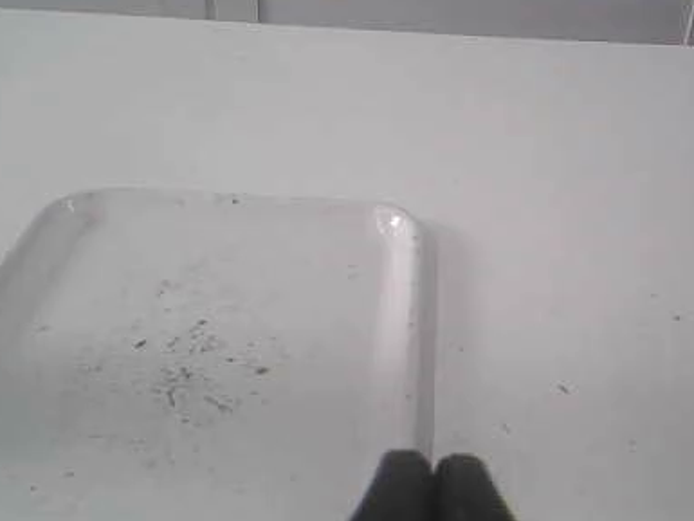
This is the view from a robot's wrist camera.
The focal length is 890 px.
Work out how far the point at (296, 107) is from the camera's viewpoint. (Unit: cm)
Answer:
60cm.
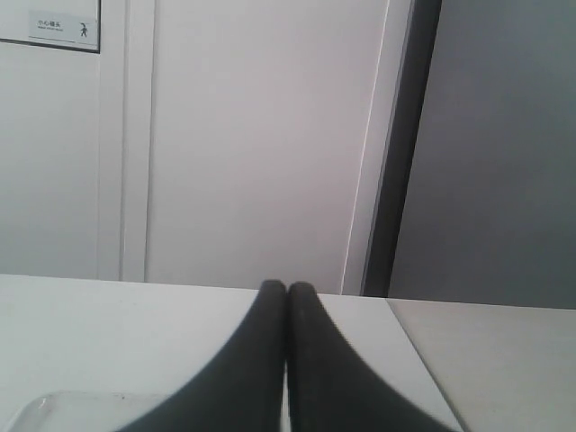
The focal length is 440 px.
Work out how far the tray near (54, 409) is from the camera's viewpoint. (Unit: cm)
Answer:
47cm.
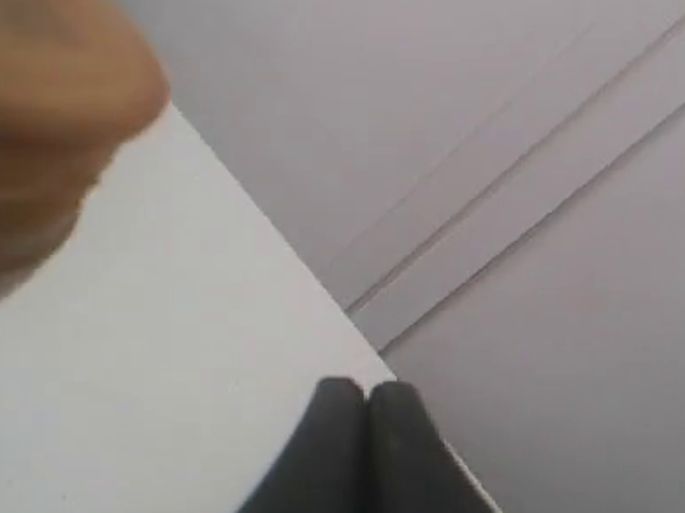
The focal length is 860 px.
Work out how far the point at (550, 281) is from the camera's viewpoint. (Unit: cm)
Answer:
98cm.
